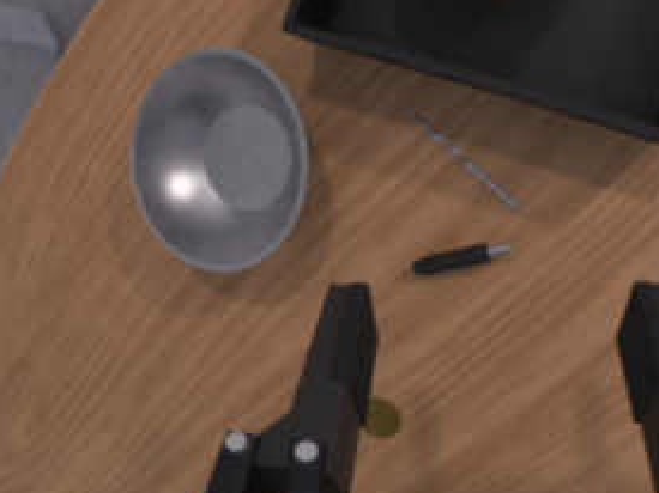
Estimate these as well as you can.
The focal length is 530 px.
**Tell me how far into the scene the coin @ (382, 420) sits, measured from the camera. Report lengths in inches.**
Somewhere near 10.8 in.

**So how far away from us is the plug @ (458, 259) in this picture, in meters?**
The plug @ (458, 259) sits about 0.233 m away.

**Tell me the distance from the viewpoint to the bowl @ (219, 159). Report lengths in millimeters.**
Its depth is about 279 mm.

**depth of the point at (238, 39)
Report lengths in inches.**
It's 10.5 in away.

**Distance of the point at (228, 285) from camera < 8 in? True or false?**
false

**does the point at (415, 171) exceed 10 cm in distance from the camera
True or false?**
true

